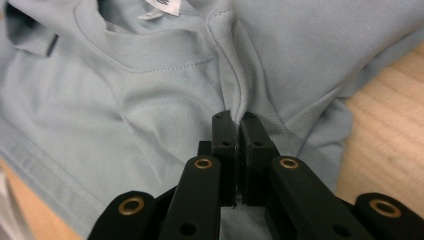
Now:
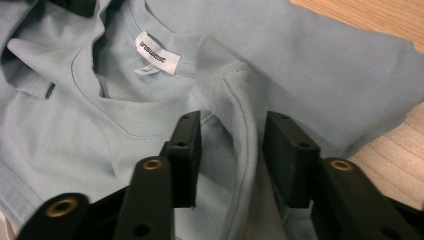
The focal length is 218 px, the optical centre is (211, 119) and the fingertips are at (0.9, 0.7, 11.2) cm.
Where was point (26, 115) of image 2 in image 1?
[27, 74]
